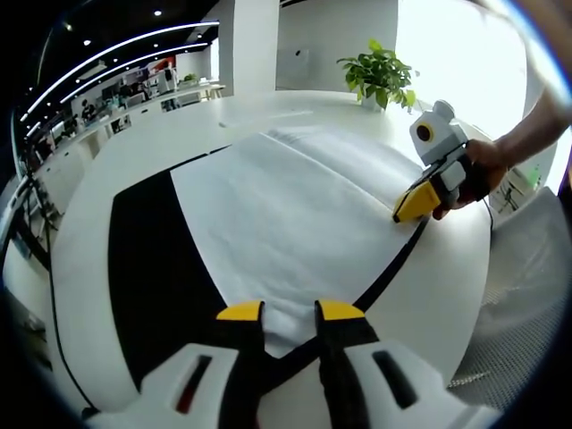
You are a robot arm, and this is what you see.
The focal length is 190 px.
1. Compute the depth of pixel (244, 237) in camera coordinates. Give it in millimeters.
approx. 164 millimeters
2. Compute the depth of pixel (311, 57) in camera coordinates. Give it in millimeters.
approx. 2246 millimeters
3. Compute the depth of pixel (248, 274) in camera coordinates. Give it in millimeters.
approx. 138 millimeters
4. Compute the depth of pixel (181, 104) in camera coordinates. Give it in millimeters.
approx. 3053 millimeters
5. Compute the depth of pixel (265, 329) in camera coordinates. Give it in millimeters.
approx. 107 millimeters
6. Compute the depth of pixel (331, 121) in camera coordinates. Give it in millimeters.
approx. 469 millimeters
